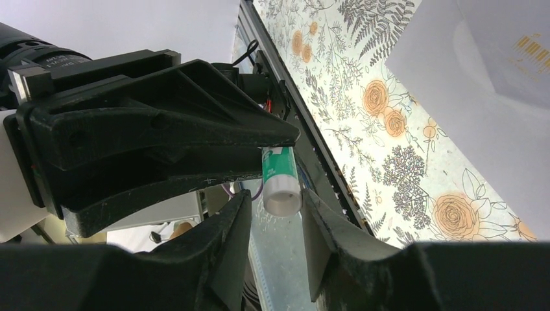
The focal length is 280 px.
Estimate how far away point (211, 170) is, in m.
0.163
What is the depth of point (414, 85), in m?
0.265
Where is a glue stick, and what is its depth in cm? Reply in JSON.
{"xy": [281, 184], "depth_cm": 14.0}
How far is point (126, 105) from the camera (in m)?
0.127
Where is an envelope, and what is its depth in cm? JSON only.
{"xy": [468, 61], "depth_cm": 21.7}
